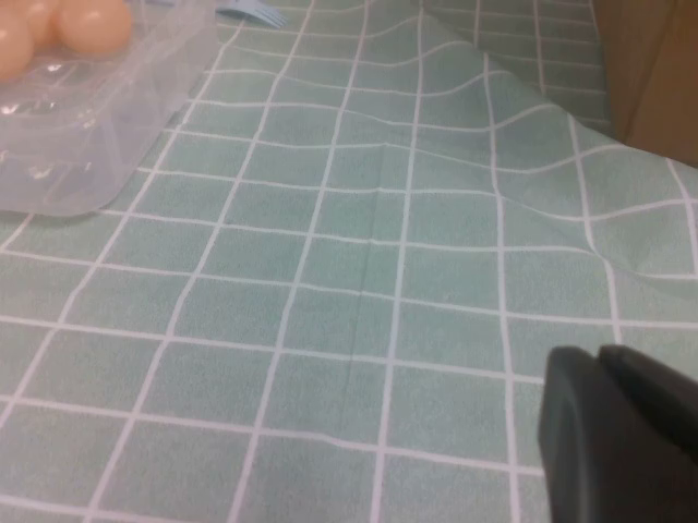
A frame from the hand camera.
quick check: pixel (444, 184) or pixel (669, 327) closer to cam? Pixel (669, 327).
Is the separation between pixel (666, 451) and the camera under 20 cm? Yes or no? Yes.
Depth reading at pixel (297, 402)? About 25.7 cm.
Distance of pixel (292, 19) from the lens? About 52.7 cm.
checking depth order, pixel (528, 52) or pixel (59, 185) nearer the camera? Pixel (59, 185).
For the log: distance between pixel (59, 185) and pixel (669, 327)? About 28.3 cm.
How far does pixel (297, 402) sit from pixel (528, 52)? About 35.5 cm.
